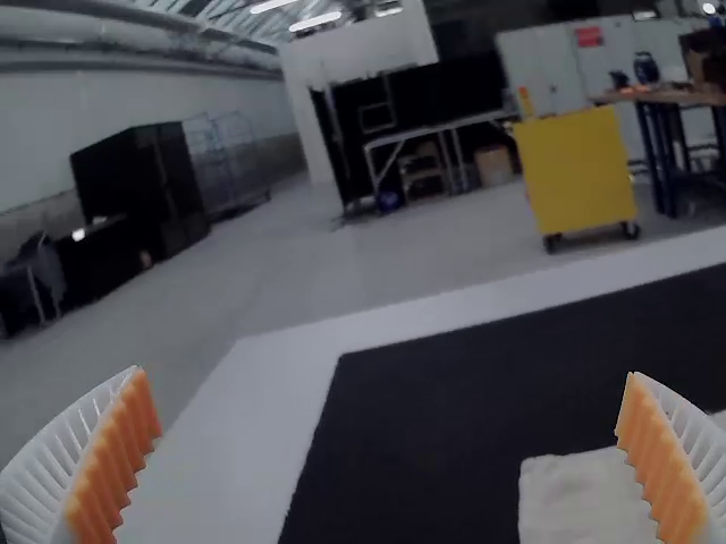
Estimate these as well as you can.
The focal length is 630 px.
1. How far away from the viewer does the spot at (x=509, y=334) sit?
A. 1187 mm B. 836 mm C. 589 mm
B
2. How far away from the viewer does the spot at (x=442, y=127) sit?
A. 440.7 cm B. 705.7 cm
B
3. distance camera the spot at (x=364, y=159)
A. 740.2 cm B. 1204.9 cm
A
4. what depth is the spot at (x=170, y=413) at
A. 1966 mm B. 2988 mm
B
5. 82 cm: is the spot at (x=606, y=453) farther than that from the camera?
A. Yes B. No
B
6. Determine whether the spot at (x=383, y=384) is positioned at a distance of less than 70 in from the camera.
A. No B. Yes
B
